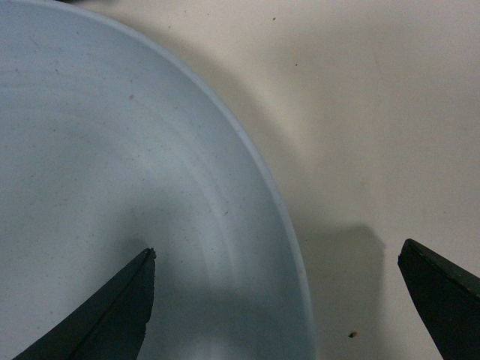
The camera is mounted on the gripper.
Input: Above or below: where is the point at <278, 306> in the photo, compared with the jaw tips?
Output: below
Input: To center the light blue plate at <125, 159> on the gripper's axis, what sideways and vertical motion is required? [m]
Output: 0.052m left, 0.021m up
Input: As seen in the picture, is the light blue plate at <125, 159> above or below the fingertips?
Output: above
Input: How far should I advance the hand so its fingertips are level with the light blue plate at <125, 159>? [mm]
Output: about 27mm
